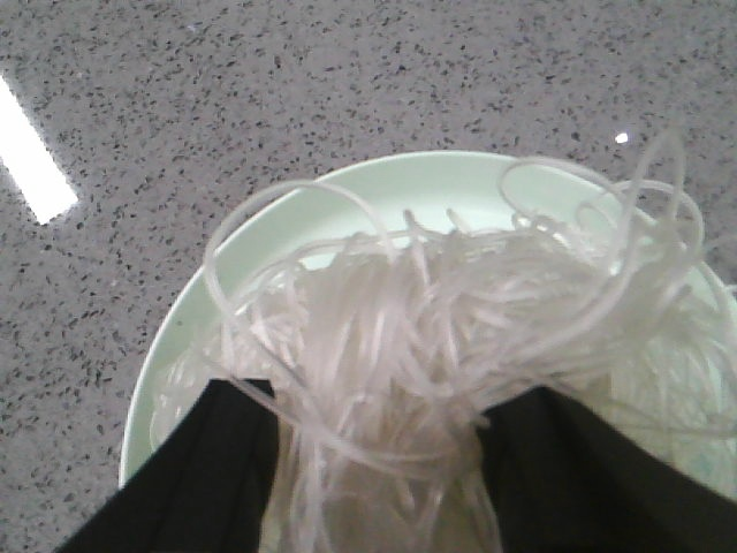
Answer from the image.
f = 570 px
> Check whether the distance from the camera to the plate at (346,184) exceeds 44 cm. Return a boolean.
false
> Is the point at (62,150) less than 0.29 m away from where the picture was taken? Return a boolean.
true
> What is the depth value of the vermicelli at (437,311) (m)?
I'd estimate 0.114 m.
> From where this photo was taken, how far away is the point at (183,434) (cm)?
Close to 8.9 cm.
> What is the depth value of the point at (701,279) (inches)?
6.7 in from the camera.
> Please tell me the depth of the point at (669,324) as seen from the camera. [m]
Approximately 0.140 m.
